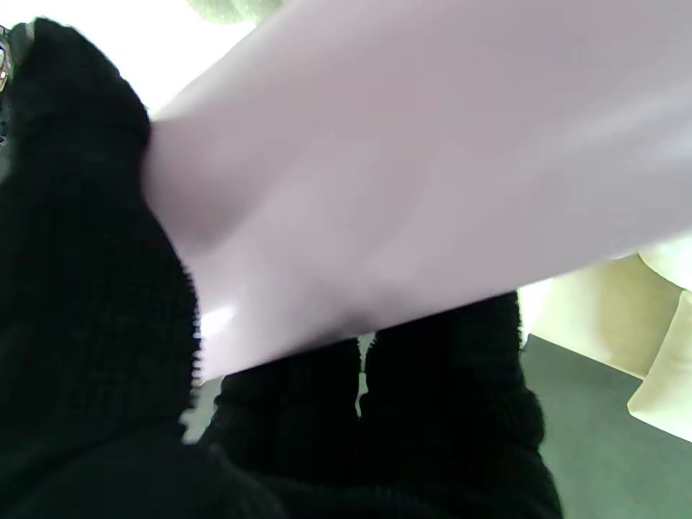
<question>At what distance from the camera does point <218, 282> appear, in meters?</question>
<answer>Around 0.091 meters.</answer>
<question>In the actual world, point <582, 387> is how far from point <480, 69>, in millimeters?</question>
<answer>Around 528 millimeters.</answer>
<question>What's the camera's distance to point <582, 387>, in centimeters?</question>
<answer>Around 49.2 centimeters.</answer>
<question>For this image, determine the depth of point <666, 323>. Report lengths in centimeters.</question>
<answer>Around 47.0 centimeters.</answer>
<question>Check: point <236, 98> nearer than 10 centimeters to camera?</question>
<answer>Yes.</answer>
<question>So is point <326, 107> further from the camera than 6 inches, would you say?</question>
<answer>No.</answer>
